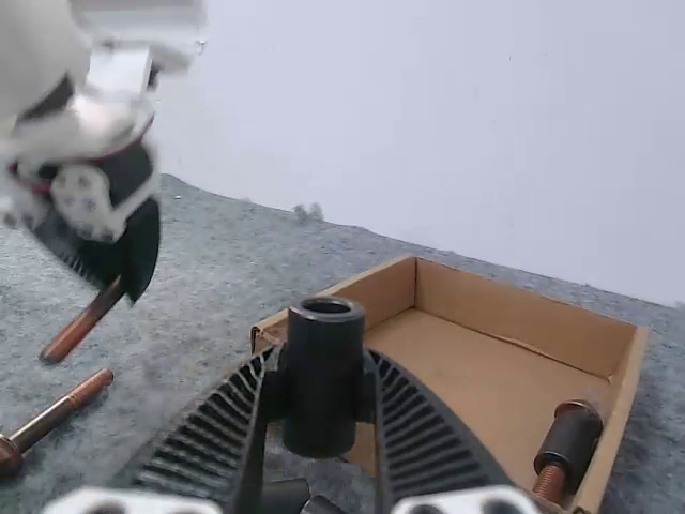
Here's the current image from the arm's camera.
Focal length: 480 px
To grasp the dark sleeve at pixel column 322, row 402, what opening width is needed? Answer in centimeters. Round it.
2 cm.
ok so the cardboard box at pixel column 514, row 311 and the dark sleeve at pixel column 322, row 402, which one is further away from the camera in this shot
The cardboard box.
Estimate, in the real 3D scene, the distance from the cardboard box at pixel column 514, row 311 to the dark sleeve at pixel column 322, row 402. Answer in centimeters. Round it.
23 cm.
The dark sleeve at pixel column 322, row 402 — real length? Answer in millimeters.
38 mm.
